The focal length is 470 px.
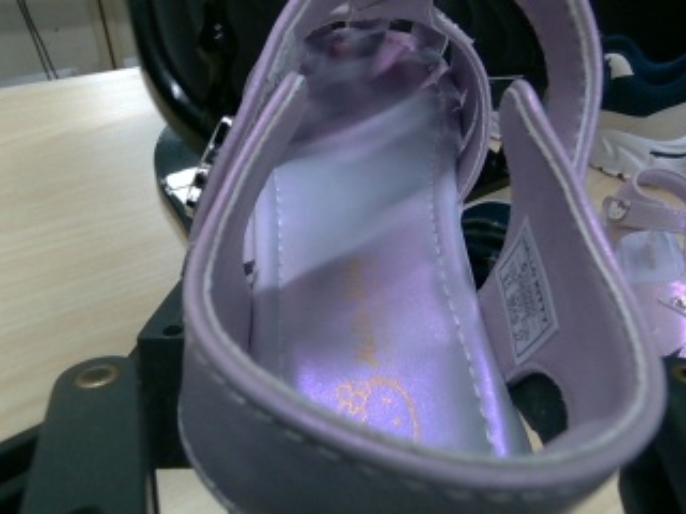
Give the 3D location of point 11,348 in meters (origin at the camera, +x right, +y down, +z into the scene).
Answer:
(-0.177, 0.049, 0.239)

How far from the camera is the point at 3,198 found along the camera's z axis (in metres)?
0.318

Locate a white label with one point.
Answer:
[524, 292]

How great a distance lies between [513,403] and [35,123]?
44.9 cm

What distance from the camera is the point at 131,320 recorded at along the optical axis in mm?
261

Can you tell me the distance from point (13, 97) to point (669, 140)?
1.902 ft

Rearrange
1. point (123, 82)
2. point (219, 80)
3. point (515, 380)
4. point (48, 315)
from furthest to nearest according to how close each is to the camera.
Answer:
point (123, 82)
point (48, 315)
point (219, 80)
point (515, 380)

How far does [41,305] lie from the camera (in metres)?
0.260

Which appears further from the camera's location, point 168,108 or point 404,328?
point 168,108

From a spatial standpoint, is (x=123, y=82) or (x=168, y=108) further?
(x=123, y=82)

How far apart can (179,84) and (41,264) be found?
15.8cm

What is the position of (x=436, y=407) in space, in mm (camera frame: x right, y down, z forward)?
(15, 25, 76)

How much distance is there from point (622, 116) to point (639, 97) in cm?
1.8

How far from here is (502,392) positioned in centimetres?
7.9

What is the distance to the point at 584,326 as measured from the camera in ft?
0.216

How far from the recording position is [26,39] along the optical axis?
1.217 m

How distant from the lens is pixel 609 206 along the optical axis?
1.056 ft

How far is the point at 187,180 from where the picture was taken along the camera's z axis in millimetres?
337
